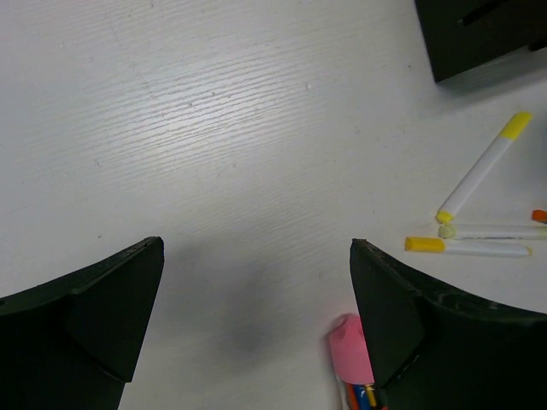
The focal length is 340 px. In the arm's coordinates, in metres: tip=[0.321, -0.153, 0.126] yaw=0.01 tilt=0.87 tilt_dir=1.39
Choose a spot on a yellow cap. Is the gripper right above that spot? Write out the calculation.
Yellow cap: at (519, 121)
Going straight down, the gripper lands at: (229, 224)
Gap right in the image ≈ 0.254 m
Gap up in the image ≈ 0.087 m
Image right, in the arm's axes = (cos(yaw), sin(yaw)) = (cos(0.01), sin(0.01)) = (1.000, 0.010)
Image up, in the arm's axes = (-sin(yaw), cos(yaw)) = (-0.010, 1.000)
Move = gap right × image right + gap up × image up = 0.254 × (1.000, 0.010) + 0.087 × (-0.010, 1.000) = (0.253, 0.090) m
Goal = tip + move = (0.321, -0.153) + (0.253, 0.090) = (0.574, -0.063) m
Length of the move = √(0.253² + 0.090²) = 0.269 m
Lined up (within 0.02 m)? 0.269 ≥ 0.02, so no
